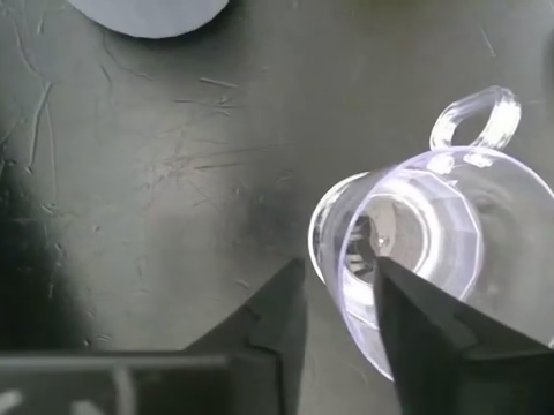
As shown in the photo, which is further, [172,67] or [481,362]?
[172,67]

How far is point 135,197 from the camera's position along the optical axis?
169 millimetres

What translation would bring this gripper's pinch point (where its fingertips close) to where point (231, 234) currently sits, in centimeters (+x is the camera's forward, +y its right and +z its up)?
(6.4, -4.0, 0.8)

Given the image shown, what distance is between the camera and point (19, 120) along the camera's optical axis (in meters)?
0.165

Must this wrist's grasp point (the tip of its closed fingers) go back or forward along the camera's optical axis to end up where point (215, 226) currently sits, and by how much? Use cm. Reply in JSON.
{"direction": "forward", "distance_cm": 6.4}

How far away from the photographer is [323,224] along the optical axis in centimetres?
17.7

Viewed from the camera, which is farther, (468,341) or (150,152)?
(150,152)

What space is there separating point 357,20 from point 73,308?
0.605 feet

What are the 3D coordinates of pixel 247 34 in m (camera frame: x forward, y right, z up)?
(0.174, -0.013, 0.080)

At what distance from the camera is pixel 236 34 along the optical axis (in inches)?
6.81

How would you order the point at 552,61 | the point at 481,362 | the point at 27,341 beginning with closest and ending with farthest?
the point at 481,362, the point at 27,341, the point at 552,61

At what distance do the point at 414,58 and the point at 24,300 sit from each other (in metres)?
0.209

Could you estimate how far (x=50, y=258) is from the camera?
0.167m

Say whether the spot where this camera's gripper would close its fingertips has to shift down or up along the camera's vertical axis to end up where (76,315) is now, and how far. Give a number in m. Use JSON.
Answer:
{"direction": "down", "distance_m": 0.026}

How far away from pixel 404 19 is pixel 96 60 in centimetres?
14.4

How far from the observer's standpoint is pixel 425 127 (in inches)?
7.14

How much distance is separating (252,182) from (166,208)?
0.039 meters

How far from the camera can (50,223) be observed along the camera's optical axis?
0.167m

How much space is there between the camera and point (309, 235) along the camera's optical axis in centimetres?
17.6

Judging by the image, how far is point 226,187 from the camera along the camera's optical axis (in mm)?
173

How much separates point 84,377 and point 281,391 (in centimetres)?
3.5

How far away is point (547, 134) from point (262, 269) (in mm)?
165

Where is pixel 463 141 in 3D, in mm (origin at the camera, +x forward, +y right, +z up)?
(183, 95, 34)

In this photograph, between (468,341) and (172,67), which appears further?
(172,67)

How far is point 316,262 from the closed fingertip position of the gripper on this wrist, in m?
0.069

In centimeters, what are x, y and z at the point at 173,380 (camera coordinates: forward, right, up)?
(3.7, -1.0, -1.7)

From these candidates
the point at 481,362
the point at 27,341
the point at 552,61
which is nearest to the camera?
the point at 481,362
